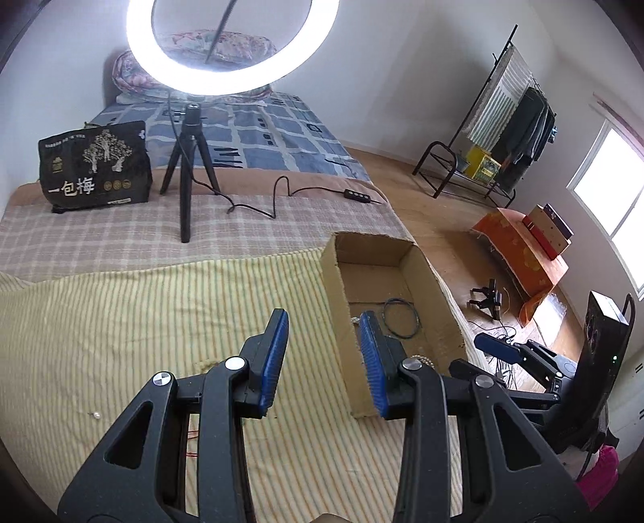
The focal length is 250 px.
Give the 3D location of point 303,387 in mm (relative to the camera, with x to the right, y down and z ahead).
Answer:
(-22, 155, 257)

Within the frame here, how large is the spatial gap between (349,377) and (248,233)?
10.57 inches

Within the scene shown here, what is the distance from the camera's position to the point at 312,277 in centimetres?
37.4

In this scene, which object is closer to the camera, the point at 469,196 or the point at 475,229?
the point at 475,229

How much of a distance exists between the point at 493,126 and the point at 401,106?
794mm

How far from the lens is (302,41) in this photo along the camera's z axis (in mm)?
218

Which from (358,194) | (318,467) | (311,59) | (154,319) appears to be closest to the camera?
(318,467)

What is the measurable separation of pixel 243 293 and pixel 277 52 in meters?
0.315

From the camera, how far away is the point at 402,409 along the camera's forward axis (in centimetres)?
6.4

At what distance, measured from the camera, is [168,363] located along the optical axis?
8.51 inches

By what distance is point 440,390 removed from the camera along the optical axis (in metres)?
0.061

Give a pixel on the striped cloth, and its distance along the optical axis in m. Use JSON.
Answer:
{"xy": [141, 322], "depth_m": 0.230}

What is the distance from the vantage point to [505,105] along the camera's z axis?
4.304ft

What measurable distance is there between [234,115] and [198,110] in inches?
24.55

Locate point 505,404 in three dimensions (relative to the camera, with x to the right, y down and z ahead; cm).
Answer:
(5.6, 4.7, 5.0)

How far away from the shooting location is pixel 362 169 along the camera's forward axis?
0.765 metres

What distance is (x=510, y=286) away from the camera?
131.2 cm

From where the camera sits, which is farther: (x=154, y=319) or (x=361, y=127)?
(x=361, y=127)
